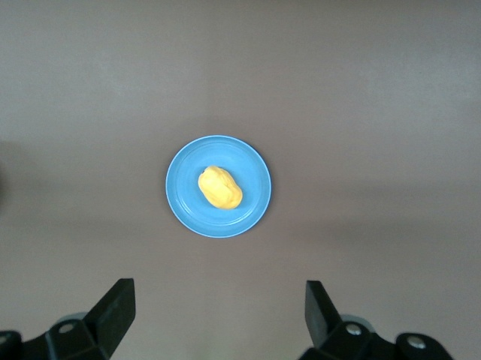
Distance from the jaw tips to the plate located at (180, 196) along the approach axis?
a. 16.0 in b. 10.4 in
a
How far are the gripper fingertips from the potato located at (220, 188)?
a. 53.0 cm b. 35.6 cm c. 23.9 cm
b
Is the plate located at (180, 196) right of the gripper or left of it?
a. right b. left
b
